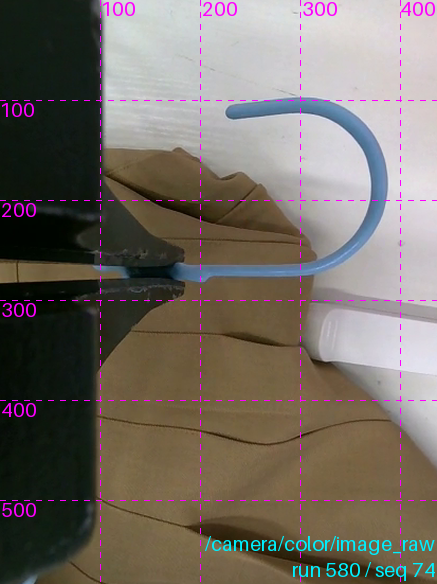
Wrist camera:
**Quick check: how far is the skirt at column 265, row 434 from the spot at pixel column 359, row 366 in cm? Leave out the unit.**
7.7

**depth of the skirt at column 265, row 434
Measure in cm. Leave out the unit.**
19.9

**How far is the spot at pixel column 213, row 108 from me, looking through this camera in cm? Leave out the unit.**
22.2

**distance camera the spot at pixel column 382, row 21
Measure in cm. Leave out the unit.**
21.9

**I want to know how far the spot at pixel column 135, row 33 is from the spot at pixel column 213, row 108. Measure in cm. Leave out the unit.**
6.0

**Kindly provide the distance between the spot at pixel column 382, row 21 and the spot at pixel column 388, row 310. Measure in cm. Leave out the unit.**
16.0

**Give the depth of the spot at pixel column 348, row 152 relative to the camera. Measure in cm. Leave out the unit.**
22.4

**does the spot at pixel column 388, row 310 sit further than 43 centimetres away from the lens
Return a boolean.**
False

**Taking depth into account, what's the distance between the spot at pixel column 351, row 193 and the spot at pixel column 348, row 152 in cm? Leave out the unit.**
2.3

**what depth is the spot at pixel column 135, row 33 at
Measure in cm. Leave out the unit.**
22.0

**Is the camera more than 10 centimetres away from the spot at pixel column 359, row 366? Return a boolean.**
True

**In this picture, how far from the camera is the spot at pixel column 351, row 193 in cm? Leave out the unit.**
22.6

